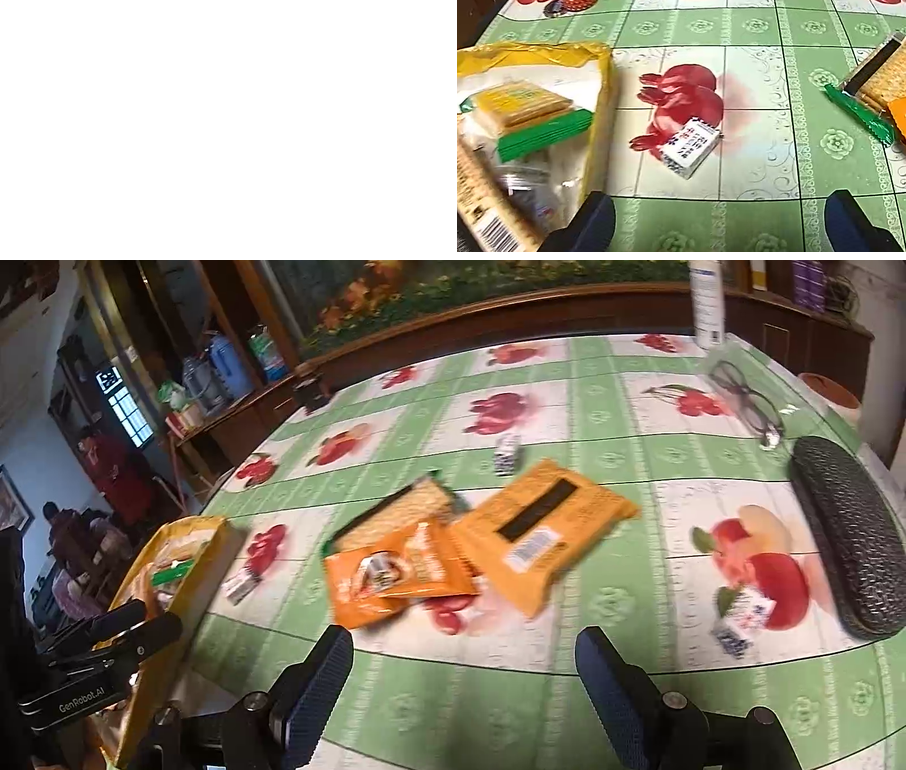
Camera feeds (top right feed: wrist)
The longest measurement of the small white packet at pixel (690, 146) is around 3.5 cm.
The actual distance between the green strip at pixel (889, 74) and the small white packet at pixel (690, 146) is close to 14.9 cm.
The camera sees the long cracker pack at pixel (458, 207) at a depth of 12.0 cm.
